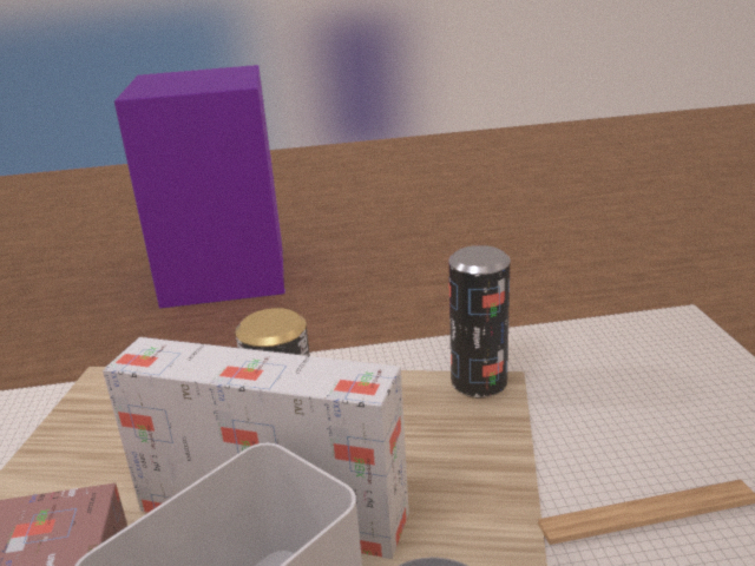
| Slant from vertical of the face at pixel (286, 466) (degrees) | 0° |
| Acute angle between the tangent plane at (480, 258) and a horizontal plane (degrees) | 0° |
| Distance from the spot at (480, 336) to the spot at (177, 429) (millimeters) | 268 millimetres |
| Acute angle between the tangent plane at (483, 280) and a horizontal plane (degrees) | 90° |
